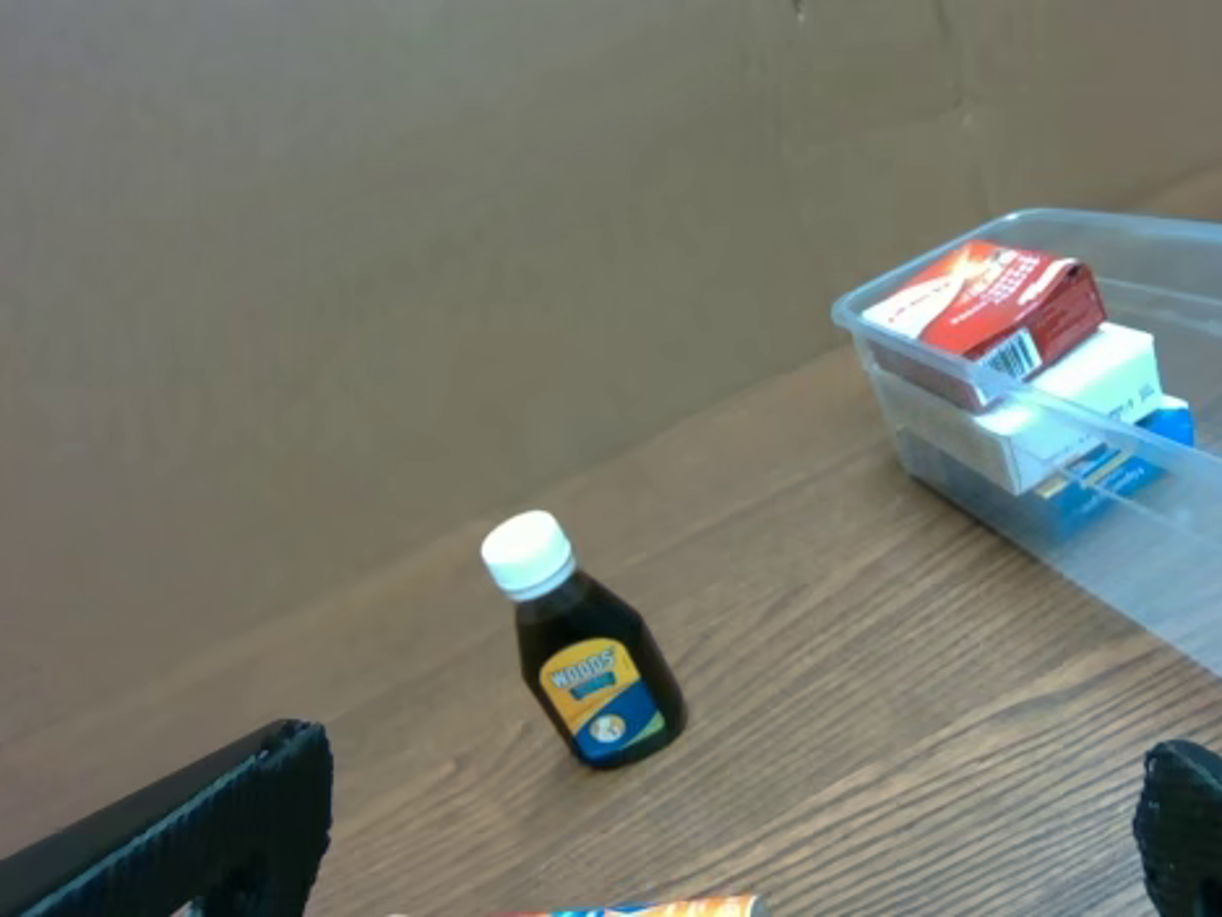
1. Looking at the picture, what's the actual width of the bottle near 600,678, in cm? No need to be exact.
Roughly 5 cm.
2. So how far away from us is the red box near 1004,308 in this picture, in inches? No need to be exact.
14 in from the camera.
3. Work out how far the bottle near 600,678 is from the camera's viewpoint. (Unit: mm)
326 mm from the camera.
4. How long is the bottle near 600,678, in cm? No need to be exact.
close to 11 cm
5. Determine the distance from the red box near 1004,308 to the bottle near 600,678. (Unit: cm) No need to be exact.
22 cm
